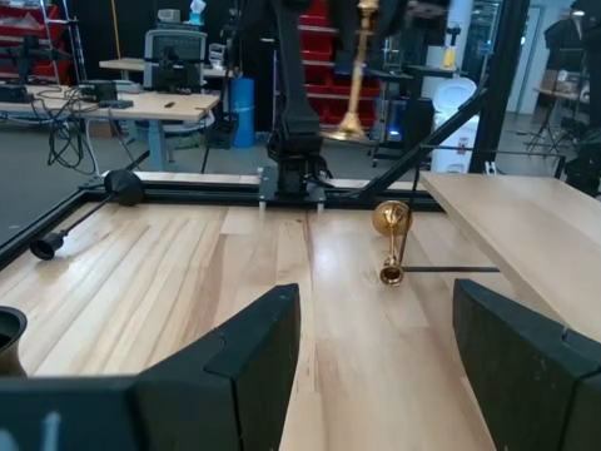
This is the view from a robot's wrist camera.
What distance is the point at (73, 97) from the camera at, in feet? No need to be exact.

7 feet

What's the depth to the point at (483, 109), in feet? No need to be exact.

2 feet

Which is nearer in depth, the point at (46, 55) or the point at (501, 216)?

The point at (501, 216)

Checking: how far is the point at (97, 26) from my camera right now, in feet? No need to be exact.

14 feet

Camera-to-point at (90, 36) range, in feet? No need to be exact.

15 feet

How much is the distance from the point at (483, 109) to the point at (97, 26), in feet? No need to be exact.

16 feet

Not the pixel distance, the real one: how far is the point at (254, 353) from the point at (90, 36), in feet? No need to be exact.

17 feet

